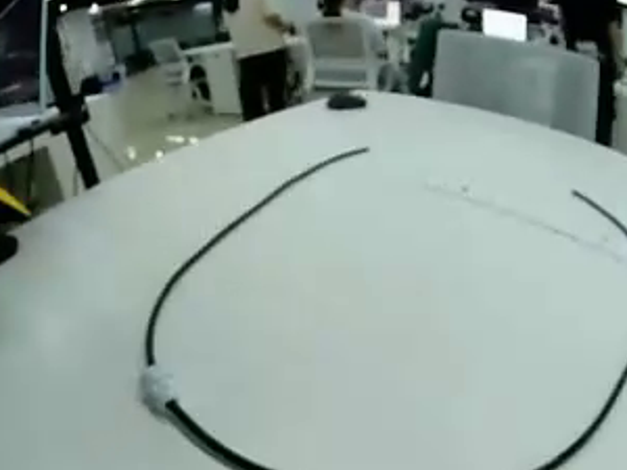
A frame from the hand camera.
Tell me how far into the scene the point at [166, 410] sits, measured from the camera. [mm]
250 millimetres.
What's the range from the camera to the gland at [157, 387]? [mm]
254 millimetres.
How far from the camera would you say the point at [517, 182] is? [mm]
585 millimetres.
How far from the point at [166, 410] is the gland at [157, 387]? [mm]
16 millimetres.
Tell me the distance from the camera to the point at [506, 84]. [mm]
1023 millimetres.
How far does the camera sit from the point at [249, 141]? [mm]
773 millimetres.
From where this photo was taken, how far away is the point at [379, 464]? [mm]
222 millimetres.
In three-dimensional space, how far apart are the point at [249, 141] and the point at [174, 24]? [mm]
5501 millimetres.
